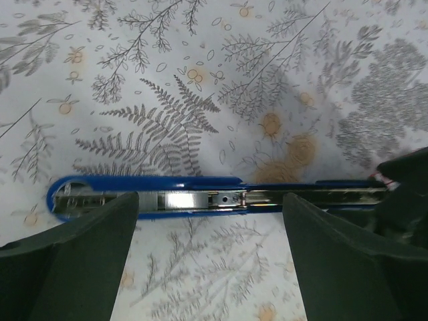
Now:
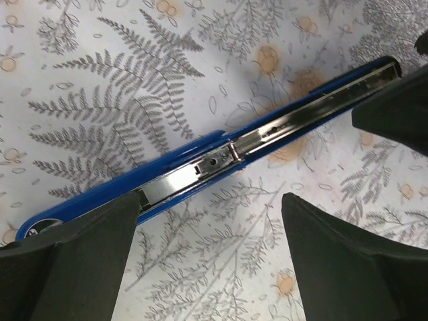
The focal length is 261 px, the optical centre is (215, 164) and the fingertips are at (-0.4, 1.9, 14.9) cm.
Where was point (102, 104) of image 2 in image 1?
[133, 147]
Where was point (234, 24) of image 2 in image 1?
[247, 93]
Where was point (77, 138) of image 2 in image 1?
[109, 172]
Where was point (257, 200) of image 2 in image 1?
[250, 239]
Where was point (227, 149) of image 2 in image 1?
[239, 195]
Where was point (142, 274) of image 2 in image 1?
[146, 293]
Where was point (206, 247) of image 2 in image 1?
[203, 276]
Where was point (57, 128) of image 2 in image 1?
[95, 162]
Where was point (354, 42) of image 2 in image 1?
[343, 116]
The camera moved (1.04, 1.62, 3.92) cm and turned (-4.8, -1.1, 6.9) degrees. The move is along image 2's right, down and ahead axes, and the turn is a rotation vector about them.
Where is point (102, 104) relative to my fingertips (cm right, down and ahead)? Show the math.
In image 1: (133, 147)
Lens distortion: small
Corrected for the turn = (133, 147) rotated by (4.8, 1.1, -6.9) degrees = (135, 135)
Parallax in x = 135 − 102 = 33 px
Pixels from centre = 135 − 215 = -80 px
Depth = (focal length × move right − pixels from centre × move ahead) / parallax = (261 × 1.04 − (-80) × 3.92) / 33 = (271.44 − (-313.6)) / 33 = 585.04 / 33 = 17.7 cm
Right of the camera = (x − centre x) × depth / focal length = (102 − 215) × 17.7 / 261 = -7.7 cm
Down from the camera = (y − centre y) × depth / focal length = (104 − 164) × 17.7 / 261 = -4.1 cm
Offset = (right, down, depth) − fingertips = (-7.7, -4.1, 17.7) − (-0.4, 1.9, 14.9) = (-7.3, -6.0, 2.8) cm
If I closed now, would that point be between the fingertips? no
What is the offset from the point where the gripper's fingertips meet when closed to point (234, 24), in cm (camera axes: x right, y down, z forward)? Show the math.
In image 1: (247, 93)
Lens distortion: small
Corrected for the turn = (247, 93) rotated by (4.8, 1.1, -6.9) degrees = (243, 65)
Parallax in y = 65 − 24 = 41 px
Pixels from centre = 65 − 164 = -99 px
Depth = (focal length × move down − pixels from centre × move ahead) / parallax = (261 × 1.62 − (-99) × 3.92) / 41 = (422.82 − (-388.08)) / 41 = 810.9 / 41 = 19.8 cm
Right of the camera = (x − centre x) × depth / focal length = (234 − 215) × 19.8 / 261 = 1.4 cm
Down from the camera = (y − centre y) × depth / focal length = (24 − 164) × 19.8 / 261 = -10.6 cm
Offset = (right, down, depth) − fingertips = (1.4, -10.6, 19.8) − (-0.4, 1.9, 14.9) = (1.8, -12.5, 4.9) cm
If I closed now, would that point be between the fingertips? no
